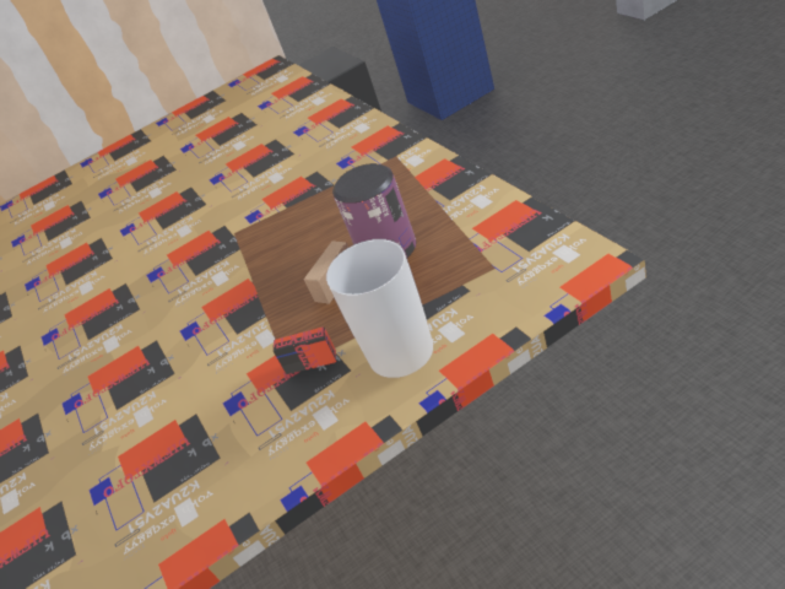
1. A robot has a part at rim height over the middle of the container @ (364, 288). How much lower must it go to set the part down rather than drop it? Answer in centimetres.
12.0
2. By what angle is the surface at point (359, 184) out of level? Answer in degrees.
0
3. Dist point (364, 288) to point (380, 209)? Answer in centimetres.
11.6
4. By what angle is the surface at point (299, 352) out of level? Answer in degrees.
90
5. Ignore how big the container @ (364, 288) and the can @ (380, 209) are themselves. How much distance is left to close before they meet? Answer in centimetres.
10.1
